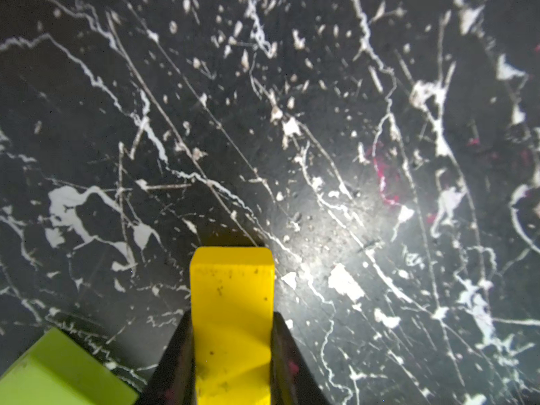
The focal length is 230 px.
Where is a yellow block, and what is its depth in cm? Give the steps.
Pixel: (232, 273)
Endpoints: (192, 326), (271, 326)
Apparent size = 271 − 192 = 79 px
True size ≈ 2.8 cm
Distance from the camera = focal length × true size ÷ apparent size = 230 × 2.8 ÷ 79 = 8.2 cm
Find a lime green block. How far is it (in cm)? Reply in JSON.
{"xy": [56, 373], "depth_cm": 8.7}
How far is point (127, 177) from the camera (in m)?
0.085
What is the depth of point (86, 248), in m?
0.090
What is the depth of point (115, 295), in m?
0.096
